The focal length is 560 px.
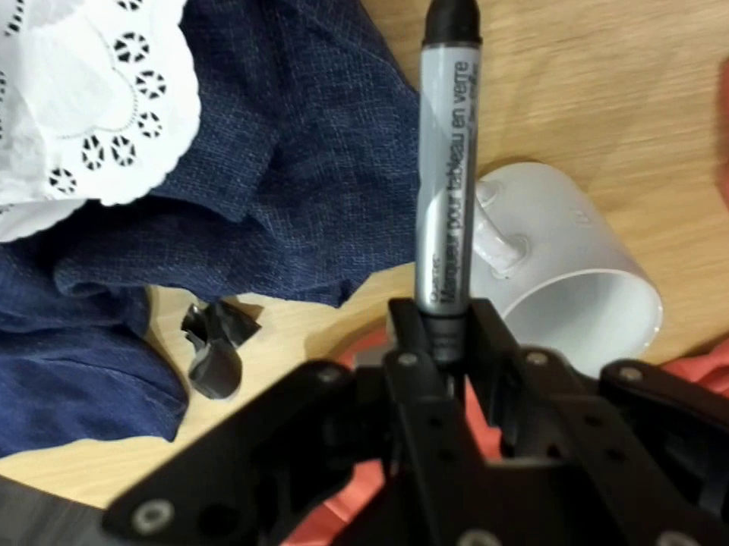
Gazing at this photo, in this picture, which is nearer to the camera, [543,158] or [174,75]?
[174,75]

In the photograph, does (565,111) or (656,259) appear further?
(656,259)

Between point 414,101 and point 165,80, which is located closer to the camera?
point 165,80

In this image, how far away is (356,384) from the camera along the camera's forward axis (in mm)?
124

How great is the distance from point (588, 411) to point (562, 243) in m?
0.205

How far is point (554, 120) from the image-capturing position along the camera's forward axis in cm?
35.6

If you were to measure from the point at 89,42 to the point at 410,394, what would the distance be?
7.87 inches

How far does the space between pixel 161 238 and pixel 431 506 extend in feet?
0.948

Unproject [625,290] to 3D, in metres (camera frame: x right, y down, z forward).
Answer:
(0.138, 0.010, 0.303)

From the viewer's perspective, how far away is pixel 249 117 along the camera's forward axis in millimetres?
289

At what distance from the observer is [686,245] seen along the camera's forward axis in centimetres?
42.5

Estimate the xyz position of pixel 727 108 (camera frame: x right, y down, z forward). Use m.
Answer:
(0.225, -0.103, 0.359)

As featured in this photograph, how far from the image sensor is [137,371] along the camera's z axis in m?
0.431

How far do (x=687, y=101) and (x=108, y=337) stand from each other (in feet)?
1.374

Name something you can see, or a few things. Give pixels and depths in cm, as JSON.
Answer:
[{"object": "mug", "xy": [541, 220], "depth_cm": 31.4}, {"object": "pen", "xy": [449, 175], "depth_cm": 14.7}]

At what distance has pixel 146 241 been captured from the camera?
32.5 cm

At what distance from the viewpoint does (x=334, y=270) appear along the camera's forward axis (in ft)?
1.238

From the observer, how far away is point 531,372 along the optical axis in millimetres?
123
